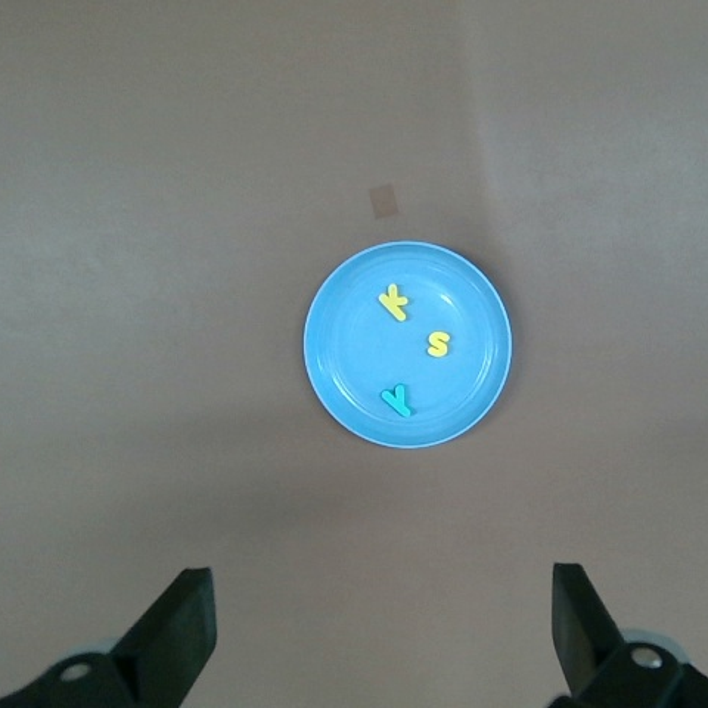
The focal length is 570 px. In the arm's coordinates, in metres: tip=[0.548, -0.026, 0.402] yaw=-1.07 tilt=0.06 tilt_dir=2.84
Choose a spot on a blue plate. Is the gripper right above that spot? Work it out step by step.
Blue plate: at (409, 375)
Where the gripper would land: (428, 371)
Offset right in the picture ≈ -0.019 m
Offset up in the picture ≈ -0.003 m
Picture right, in the arm's axes = (cos(yaw), sin(yaw)) = (cos(-1.07), sin(-1.07)) = (0.480, -0.877)
Picture up, in the arm's axes = (-sin(yaw), cos(yaw)) = (0.877, 0.480)
Move = offset right · picture right + offset up · picture up = -0.019 · (0.480, -0.877) + (-0.003) · (0.877, 0.480) = (-0.012, 0.015) m
Target = tip + move = (0.548, -0.026) + (-0.012, 0.015) = (0.536, -0.011) m
Length of the move = √((-0.012)² + 0.015²) = 0.019 m
Lined up (within 0.02 m)? 0.019 < 0.02, so yes
